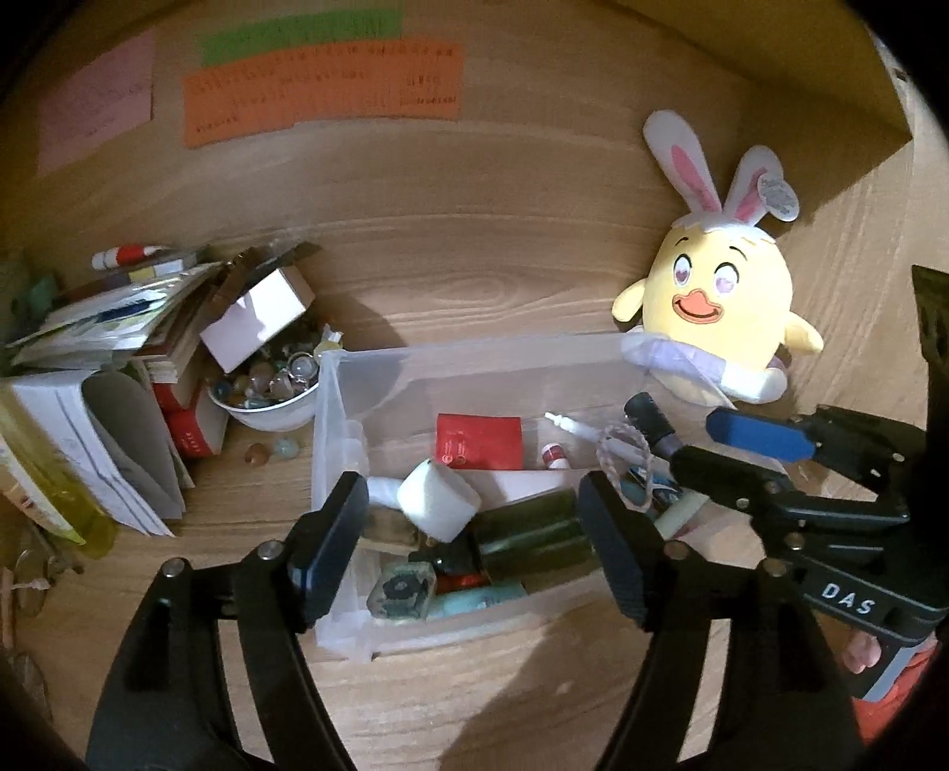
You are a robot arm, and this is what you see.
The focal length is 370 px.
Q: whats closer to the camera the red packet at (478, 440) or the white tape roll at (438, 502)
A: The white tape roll.
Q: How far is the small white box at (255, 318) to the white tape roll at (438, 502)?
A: 15.8 cm.
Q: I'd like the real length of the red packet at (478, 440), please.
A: 5.5 cm.
